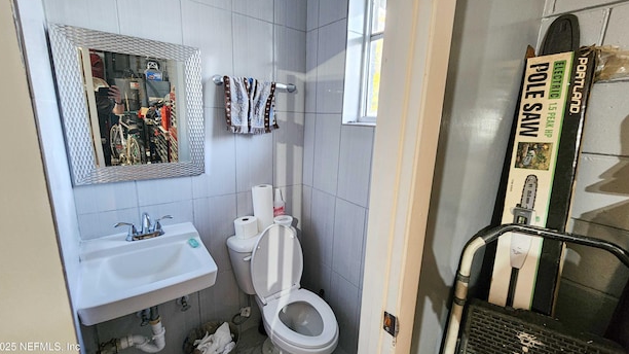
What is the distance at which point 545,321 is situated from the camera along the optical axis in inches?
25.0

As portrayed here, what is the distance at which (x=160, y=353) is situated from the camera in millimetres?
1570

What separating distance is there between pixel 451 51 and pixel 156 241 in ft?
4.96

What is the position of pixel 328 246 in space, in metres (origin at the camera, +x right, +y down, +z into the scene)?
(0.10, 0.48, 1.82)

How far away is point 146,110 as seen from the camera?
1.35 metres

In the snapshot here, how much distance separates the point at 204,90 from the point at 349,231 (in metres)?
1.20

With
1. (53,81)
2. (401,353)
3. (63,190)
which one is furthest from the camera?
(53,81)

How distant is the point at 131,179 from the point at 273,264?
0.94 m

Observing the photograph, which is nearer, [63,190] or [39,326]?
[39,326]

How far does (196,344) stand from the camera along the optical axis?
1573 millimetres

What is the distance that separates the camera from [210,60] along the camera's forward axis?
148 centimetres

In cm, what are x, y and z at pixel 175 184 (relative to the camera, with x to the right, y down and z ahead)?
(-79, 4, 148)

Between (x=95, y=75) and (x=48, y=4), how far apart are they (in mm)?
287

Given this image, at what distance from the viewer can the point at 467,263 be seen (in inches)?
25.7

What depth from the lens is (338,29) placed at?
5.11 ft

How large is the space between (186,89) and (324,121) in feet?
2.72

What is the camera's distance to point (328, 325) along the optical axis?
4.84 feet

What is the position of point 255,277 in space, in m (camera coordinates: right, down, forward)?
(-0.37, 0.62, 1.61)

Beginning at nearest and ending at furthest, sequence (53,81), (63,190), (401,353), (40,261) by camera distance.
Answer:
(40,261)
(401,353)
(63,190)
(53,81)

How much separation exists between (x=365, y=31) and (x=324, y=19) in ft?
0.91

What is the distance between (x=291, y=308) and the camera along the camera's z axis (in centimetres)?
170

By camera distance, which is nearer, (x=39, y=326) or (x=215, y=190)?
(x=39, y=326)

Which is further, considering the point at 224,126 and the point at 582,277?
the point at 224,126
